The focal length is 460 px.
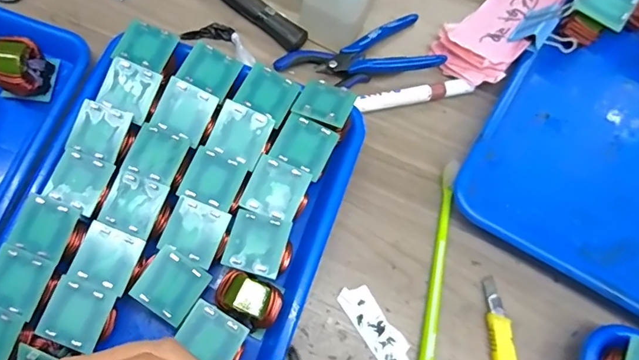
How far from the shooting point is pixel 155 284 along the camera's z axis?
323mm

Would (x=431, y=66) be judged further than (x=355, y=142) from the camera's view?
Yes

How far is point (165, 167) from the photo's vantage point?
359 millimetres

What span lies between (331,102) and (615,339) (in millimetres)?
286

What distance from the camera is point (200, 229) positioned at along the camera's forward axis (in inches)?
13.60

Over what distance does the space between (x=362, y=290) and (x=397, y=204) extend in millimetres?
90

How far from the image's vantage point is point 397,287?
15.95 inches

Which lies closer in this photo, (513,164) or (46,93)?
(46,93)

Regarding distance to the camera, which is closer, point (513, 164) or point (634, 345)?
point (634, 345)

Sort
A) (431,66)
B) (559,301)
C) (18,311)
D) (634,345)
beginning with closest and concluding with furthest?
(18,311), (634,345), (559,301), (431,66)

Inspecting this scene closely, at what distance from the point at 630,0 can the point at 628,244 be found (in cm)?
22.1

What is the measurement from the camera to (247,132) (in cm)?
38.0

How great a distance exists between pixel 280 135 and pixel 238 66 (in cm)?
7.8

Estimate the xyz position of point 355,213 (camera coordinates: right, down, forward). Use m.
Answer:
(0.030, 0.032, 0.425)

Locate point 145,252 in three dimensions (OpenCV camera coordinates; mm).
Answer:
(-137, 57, 339)

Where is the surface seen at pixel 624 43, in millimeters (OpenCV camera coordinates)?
(299, -133, 533)

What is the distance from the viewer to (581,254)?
440mm

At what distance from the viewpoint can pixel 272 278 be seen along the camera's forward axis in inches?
13.39

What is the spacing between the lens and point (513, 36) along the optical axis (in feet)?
1.565

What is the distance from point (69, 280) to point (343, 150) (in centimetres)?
24.9

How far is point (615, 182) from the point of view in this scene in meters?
0.480

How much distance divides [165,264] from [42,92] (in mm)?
219

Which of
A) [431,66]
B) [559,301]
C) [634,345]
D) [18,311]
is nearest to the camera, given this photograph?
[18,311]
